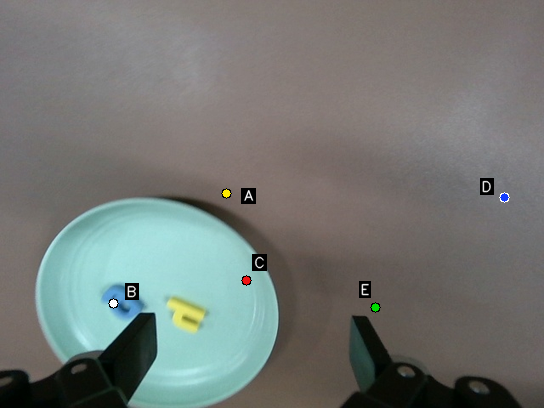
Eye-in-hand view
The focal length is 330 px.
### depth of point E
12 inches

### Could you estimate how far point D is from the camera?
10 inches

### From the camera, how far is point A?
11 inches

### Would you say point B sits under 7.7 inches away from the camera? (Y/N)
N

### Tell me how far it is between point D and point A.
9 inches

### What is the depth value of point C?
11 inches

